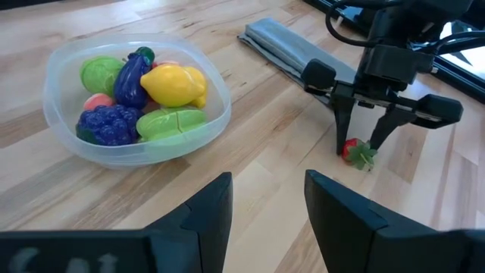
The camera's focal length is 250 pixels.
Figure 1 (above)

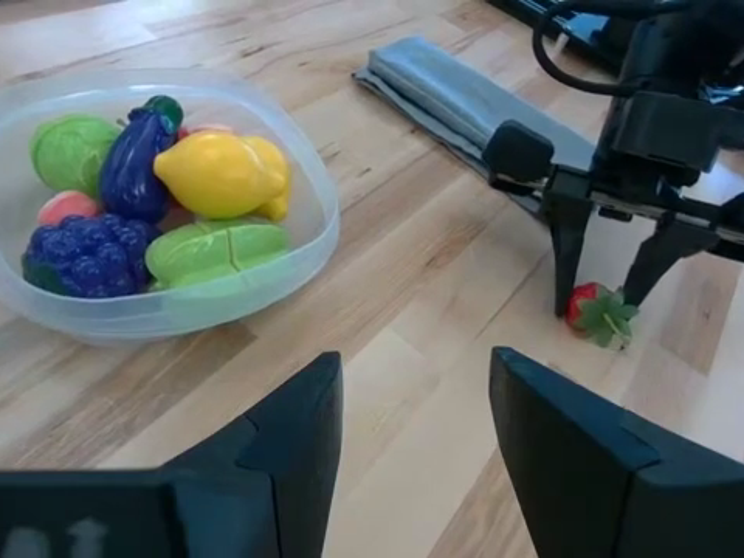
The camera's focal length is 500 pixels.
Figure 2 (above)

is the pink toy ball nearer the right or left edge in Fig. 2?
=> left
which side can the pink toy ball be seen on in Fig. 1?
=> left
